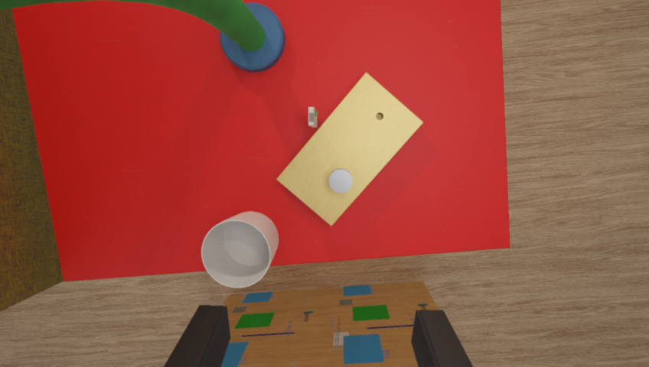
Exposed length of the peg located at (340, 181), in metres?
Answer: 0.021
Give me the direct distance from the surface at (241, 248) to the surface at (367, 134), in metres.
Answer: 0.256
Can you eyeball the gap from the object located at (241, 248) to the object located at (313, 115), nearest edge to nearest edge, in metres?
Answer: 0.148
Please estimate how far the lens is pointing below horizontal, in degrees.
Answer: 83
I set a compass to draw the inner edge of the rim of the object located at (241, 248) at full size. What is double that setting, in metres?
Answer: 0.090
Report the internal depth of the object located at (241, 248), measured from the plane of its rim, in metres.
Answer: 0.069
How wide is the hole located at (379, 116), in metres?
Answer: 0.011
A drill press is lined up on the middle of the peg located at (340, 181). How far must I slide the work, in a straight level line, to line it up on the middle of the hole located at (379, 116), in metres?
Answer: 0.103
